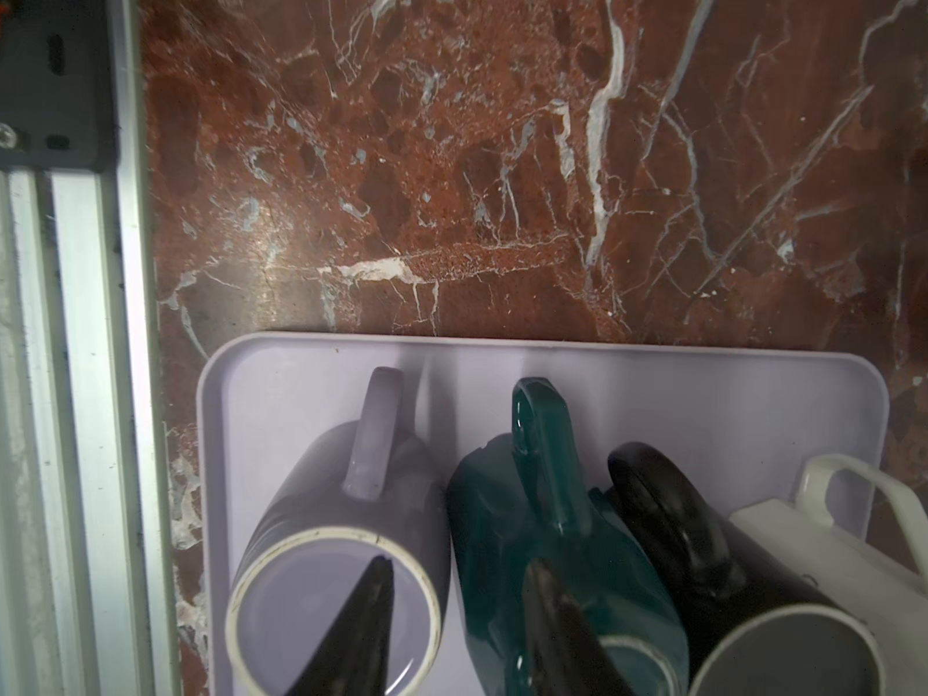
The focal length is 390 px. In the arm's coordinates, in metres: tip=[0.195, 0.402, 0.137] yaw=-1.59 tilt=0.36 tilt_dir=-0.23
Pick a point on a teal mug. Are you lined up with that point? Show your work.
Teal mug: at (485, 543)
Going straight down, the gripper lands at: (432, 420)
Offset right in the picture ~ 0.019 m
Offset up in the picture ~ -0.027 m
Picture right, in the arm's axes = (cos(yaw), sin(yaw)) = (cos(-1.59), sin(-1.59)) = (-0.019, -1.000)
Picture up, in the arm's axes = (-sin(yaw), cos(yaw)) = (1.000, -0.019)
Move = offset right * picture right + offset up * picture up = 0.019 * (-0.019, -1.000) + (-0.027) * (1.000, -0.019) = (-0.027, -0.018) m
New position = tip + move = (0.195, 0.402) + (-0.027, -0.018) = (0.168, 0.384) m
Distance to move = sqrt((-0.027)**2 + (-0.018)**2) = 0.032 m
Lined up (within 0.02 m)? 0.032 >= 0.02, so no
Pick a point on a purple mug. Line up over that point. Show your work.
Purple mug: at (304, 506)
Going straight down, the gripper lands at: (432, 420)
Offset right in the picture ~ -0.048 m
Offset up in the picture ~ -0.006 m
Picture right, in the arm's axes = (cos(yaw), sin(yaw)) = (cos(-1.59), sin(-1.59)) = (-0.019, -1.000)
Picture up, in the arm's axes = (-sin(yaw), cos(yaw)) = (1.000, -0.019)
Move = offset right * picture right + offset up * picture up = -0.048 * (-0.019, -1.000) + (-0.006) * (1.000, -0.019) = (-0.005, 0.048) m
New position = tip + move = (0.195, 0.402) + (-0.005, 0.048) = (0.190, 0.450) m
Distance to move = sqrt((-0.005)**2 + 0.048**2) = 0.048 m
Lined up already (within 0.02 m)? 0.048 >= 0.02, so no
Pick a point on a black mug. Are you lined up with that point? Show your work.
Black mug: at (695, 560)
Going straight down, the gripper lands at: (432, 420)
Offset right in the picture ~ 0.099 m
Offset up in the picture ~ -0.031 m
Picture right, in the arm's axes = (cos(yaw), sin(yaw)) = (cos(-1.59), sin(-1.59)) = (-0.019, -1.000)
Picture up, in the arm's axes = (-sin(yaw), cos(yaw)) = (1.000, -0.019)
Move = offset right * picture right + offset up * picture up = 0.099 * (-0.019, -1.000) + (-0.031) * (1.000, -0.019) = (-0.033, -0.098) m
New position = tip + move = (0.195, 0.402) + (-0.033, -0.098) = (0.162, 0.304) m
Distance to move = sqrt((-0.033)**2 + (-0.098)**2) = 0.103 m
Lined up (within 0.02 m)? 0.103 >= 0.02, so no
